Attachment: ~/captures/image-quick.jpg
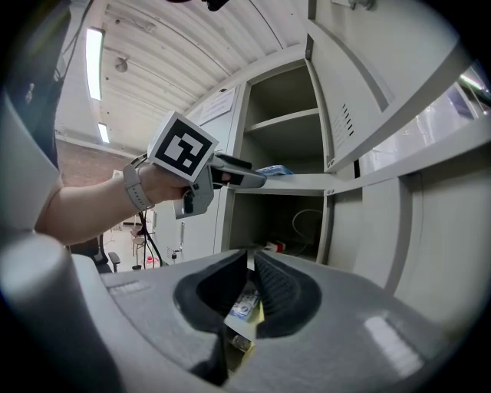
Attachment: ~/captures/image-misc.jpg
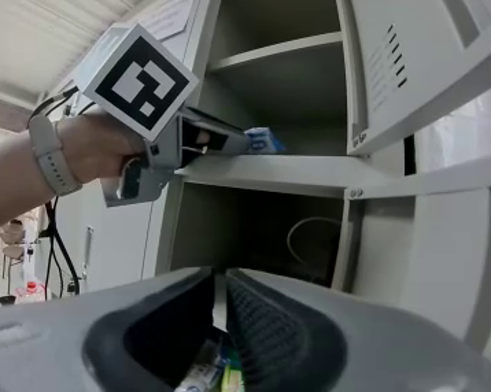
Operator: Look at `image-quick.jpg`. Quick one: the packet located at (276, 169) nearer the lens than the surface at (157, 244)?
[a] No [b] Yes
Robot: b
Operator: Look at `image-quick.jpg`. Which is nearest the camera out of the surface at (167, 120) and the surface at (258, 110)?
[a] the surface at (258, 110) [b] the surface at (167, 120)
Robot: b
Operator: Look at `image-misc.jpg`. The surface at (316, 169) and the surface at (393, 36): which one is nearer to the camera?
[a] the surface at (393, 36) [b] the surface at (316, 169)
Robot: a
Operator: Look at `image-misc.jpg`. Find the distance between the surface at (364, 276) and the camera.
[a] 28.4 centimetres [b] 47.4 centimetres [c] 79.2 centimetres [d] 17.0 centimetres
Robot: d
